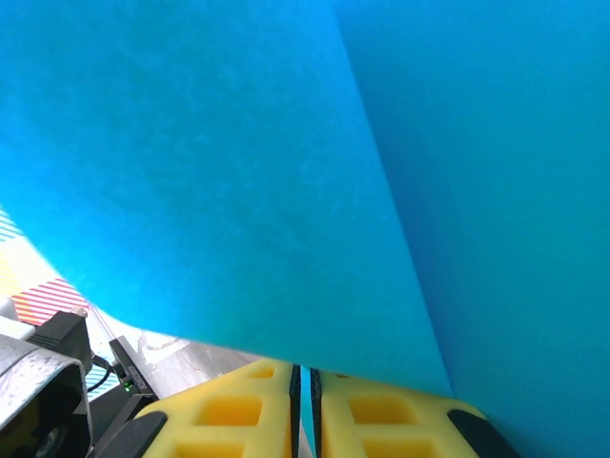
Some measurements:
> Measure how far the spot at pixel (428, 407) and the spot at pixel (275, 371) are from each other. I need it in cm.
About 3.1 cm.
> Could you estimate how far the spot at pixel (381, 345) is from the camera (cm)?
About 6.2 cm.
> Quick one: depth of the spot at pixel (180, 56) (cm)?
About 4.3 cm.
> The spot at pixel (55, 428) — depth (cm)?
About 9.8 cm.
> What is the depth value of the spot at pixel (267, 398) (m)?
About 0.067 m.
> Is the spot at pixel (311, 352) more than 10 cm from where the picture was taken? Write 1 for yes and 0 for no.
0
